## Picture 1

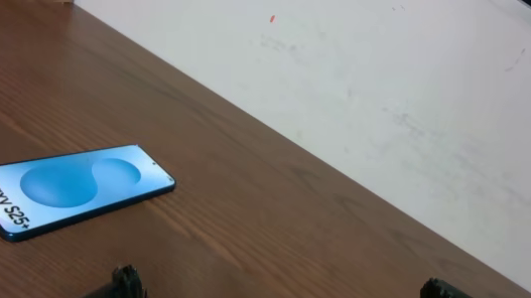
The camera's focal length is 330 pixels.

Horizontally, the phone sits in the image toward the left.
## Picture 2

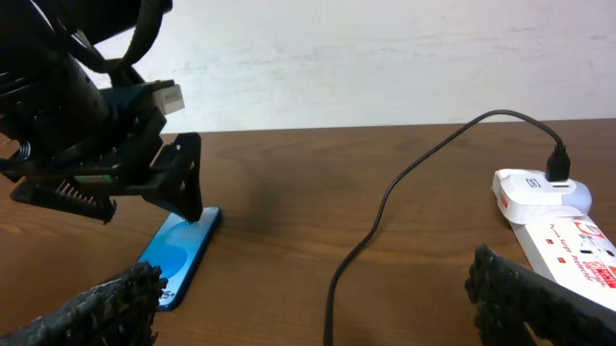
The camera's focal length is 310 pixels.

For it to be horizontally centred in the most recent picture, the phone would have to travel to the right.
